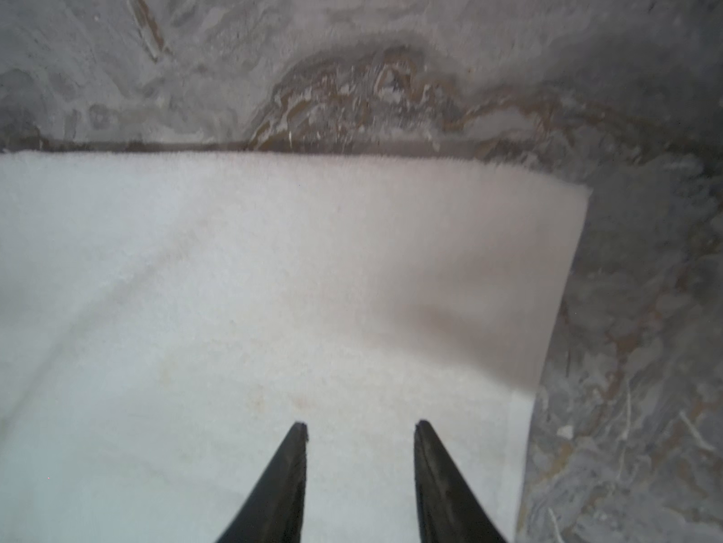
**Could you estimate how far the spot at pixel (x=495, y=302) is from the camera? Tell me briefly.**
Somewhere near 0.136 m.

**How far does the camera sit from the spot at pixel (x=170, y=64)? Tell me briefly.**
It's 0.174 m away.

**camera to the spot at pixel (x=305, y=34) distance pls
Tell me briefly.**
That's 0.152 m.

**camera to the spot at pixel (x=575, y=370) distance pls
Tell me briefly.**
Roughly 0.129 m.

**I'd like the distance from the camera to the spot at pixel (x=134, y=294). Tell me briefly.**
It's 0.188 m away.

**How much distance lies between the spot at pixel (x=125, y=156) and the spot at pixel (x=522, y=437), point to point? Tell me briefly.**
Straight line: 0.261 m.

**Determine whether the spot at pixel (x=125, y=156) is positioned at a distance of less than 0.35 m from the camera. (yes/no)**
Yes.

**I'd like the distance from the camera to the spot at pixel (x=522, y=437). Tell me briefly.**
The depth is 0.136 m.

